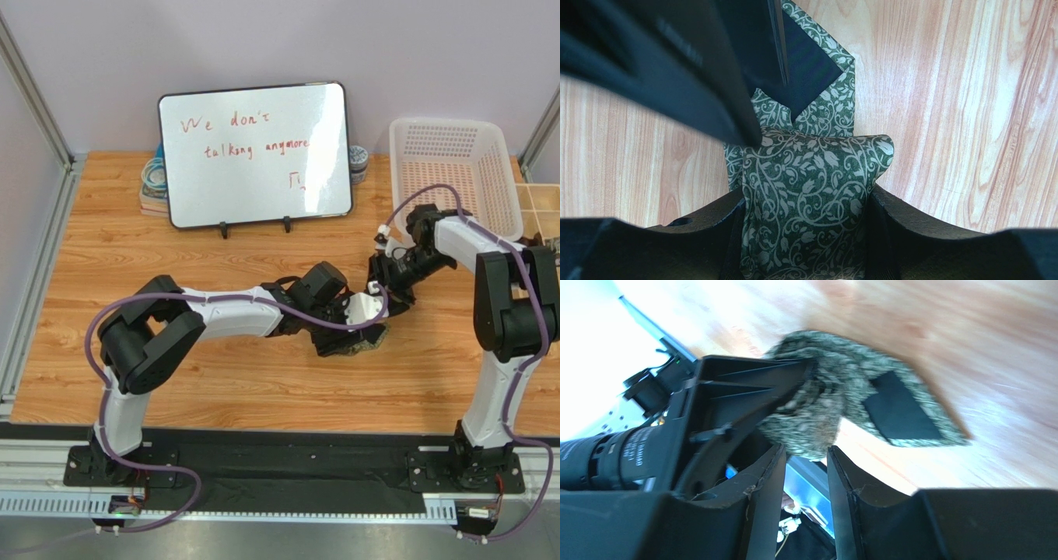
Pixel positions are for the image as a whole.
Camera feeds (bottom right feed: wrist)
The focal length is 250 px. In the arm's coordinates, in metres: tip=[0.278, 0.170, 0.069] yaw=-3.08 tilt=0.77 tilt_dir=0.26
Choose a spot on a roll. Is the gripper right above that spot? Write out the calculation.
Roll: pixel (823, 408)
Going straight down, the gripper lands at: (859, 395)
Offset right in the picture ≈ -0.012 m
Offset up in the picture ≈ -0.005 m
Picture right, in the arm's axes = (cos(yaw), sin(yaw)) = (cos(-3.08), sin(-3.08)) = (-0.998, -0.062)
Picture up, in the arm's axes = (-sin(yaw), cos(yaw)) = (0.062, -0.998)
Move = offset right * picture right + offset up * picture up = -0.012 * (-0.998, -0.062) + (-0.005) * (0.062, -0.998) = (0.012, 0.006) m
Goal = tip + move = (0.278, 0.170) + (0.012, 0.006) = (0.290, 0.176) m
Distance to move = sqrt(0.012^2 + 0.006^2) = 0.013 m
Lined up (within 0.02 m)? 0.013 < 0.02, so yes
